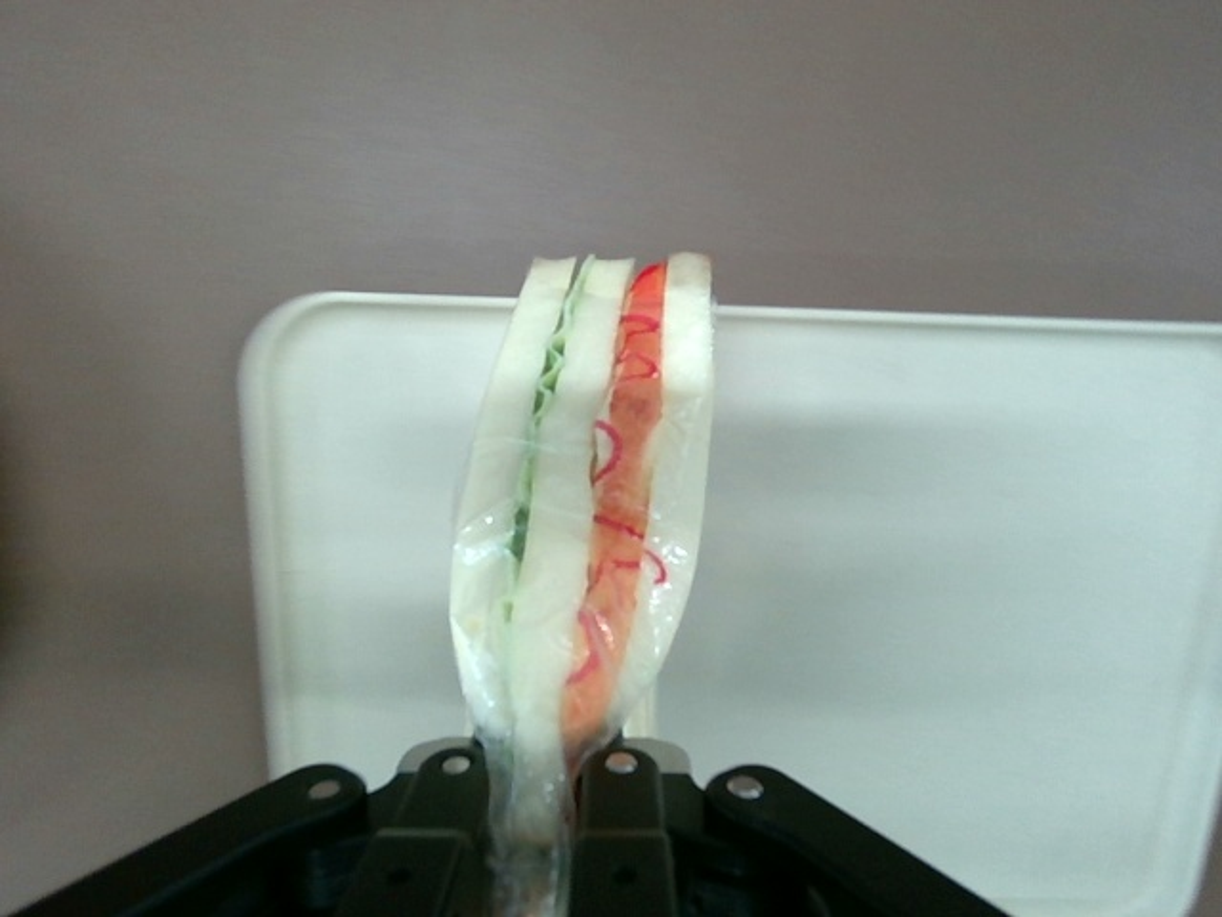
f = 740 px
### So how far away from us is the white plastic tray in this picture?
It's 28.8 cm away.

